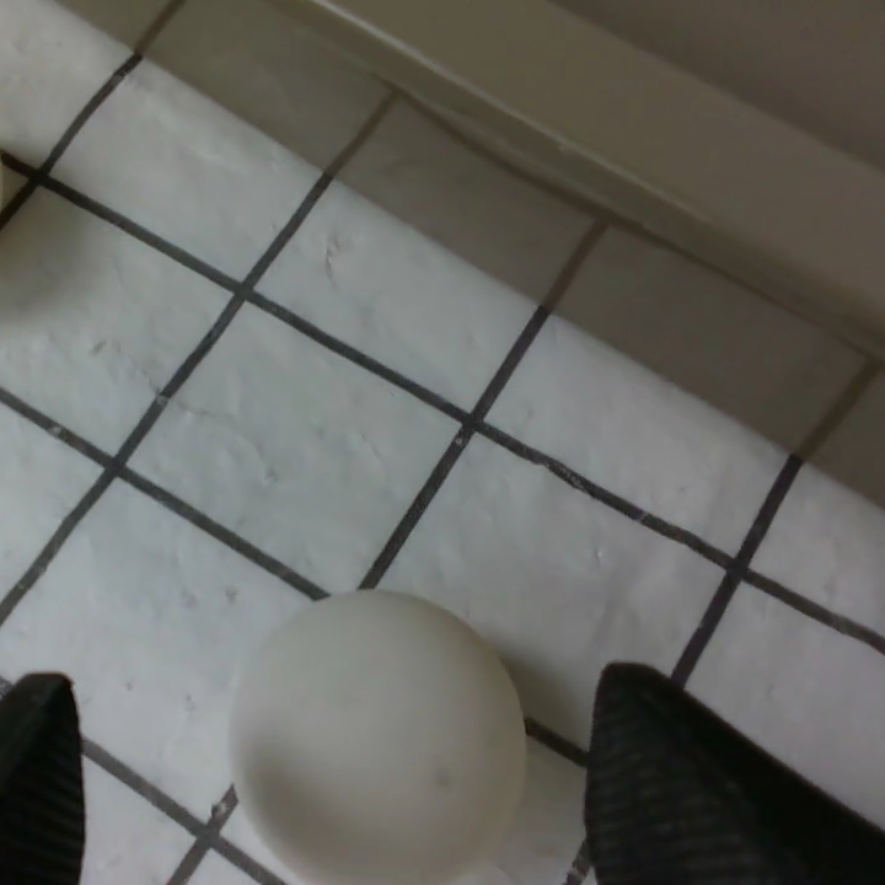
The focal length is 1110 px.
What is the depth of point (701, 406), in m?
0.191
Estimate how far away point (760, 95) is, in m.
0.215
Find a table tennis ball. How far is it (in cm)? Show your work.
Position in the image: (376, 711)
Opposite edges: (230, 738), (523, 738)
Size in pixels = 523 - 230 = 293 px
Actual size ~ 3.9 cm
Distance from the camera = focal length * actual size / size in pixels = 1110 * 3.9 / 293 = 14.8 cm
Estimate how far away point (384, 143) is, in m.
0.189
